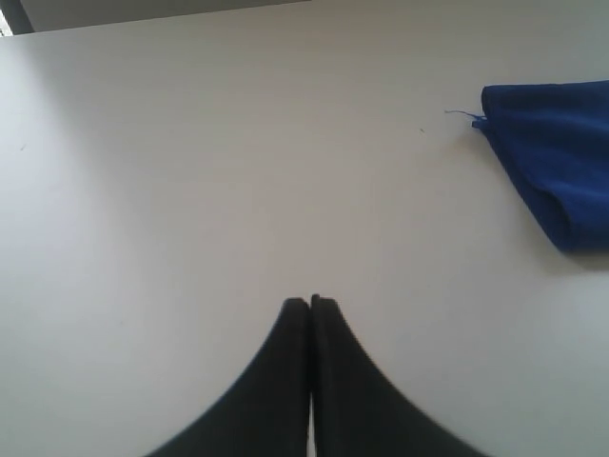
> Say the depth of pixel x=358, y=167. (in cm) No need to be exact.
In camera coordinates, pixel x=358, y=167 has a depth of 37 centimeters.
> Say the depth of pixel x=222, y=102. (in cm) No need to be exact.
In camera coordinates, pixel x=222, y=102 has a depth of 46 centimeters.
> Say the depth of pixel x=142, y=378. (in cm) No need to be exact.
In camera coordinates, pixel x=142, y=378 has a depth of 24 centimeters.
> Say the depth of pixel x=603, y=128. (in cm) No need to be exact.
In camera coordinates, pixel x=603, y=128 has a depth of 35 centimeters.
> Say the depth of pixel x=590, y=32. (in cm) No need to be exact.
In camera coordinates, pixel x=590, y=32 has a depth of 51 centimeters.
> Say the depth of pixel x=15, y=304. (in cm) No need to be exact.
In camera coordinates, pixel x=15, y=304 has a depth of 28 centimeters.
